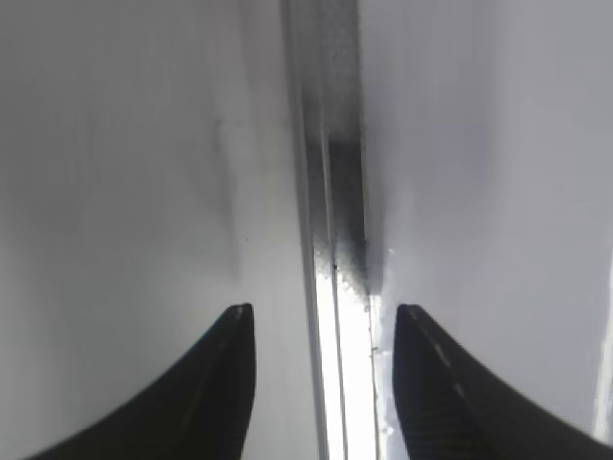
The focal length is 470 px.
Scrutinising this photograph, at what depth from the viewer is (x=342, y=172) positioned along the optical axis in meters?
0.134

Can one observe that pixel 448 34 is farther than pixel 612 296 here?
No

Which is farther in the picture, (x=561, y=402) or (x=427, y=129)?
(x=561, y=402)

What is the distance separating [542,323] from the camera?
0.152m

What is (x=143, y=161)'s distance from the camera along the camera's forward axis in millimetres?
130

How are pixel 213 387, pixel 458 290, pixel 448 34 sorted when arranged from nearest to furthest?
pixel 213 387, pixel 448 34, pixel 458 290

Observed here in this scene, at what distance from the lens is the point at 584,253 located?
14.5 centimetres

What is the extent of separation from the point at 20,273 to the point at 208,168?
6.4 cm

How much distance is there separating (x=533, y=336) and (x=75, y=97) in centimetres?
15.4

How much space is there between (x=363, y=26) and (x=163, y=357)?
11.4cm

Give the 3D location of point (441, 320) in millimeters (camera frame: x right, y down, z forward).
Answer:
(43, 34, 150)

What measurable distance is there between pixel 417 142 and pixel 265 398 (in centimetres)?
9.6

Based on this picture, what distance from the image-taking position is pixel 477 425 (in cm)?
6.9

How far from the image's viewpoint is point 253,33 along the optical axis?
122 millimetres

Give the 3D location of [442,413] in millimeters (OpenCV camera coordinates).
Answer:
(23, 34, 81)

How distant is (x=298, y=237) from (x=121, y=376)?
0.073m

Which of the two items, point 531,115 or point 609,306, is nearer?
point 531,115

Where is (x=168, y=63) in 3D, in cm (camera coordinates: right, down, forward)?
(-3.6, -3.9, 12.3)

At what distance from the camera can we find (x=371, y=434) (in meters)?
0.162

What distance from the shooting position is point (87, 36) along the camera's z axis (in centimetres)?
12.0

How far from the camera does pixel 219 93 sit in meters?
0.126

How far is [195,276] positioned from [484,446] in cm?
9.7

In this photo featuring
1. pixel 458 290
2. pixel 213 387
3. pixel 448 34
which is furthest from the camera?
pixel 458 290
